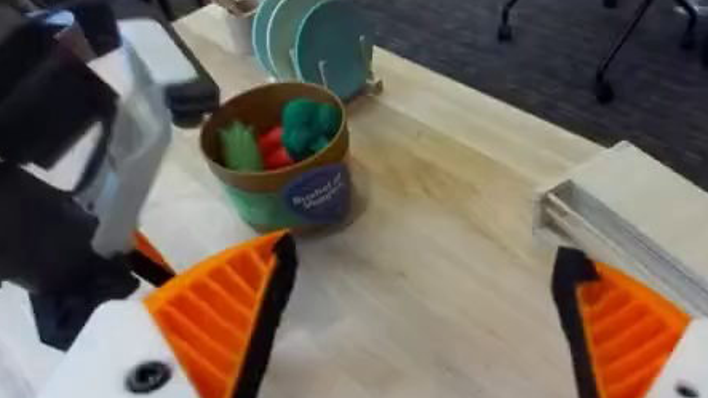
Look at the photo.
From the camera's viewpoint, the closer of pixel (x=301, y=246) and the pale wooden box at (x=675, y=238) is the pale wooden box at (x=675, y=238).
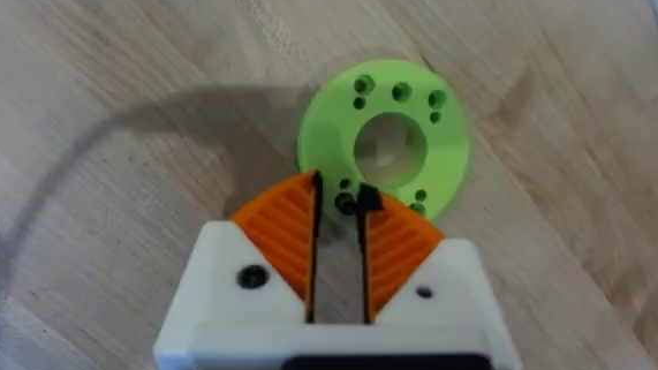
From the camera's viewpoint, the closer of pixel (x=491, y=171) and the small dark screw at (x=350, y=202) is the small dark screw at (x=350, y=202).
